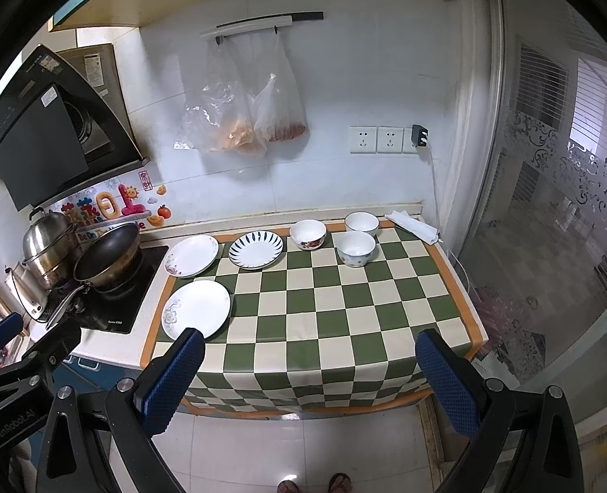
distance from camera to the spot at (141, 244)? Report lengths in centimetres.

Roughly 96.3 centimetres from the viewpoint.

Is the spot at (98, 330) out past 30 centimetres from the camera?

yes

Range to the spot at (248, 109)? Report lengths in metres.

Estimated at 0.586 metres.

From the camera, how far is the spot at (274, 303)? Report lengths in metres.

It's about 0.672 metres away.

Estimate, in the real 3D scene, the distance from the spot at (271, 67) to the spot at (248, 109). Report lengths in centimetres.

About 14.4 centimetres.

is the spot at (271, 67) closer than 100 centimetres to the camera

yes

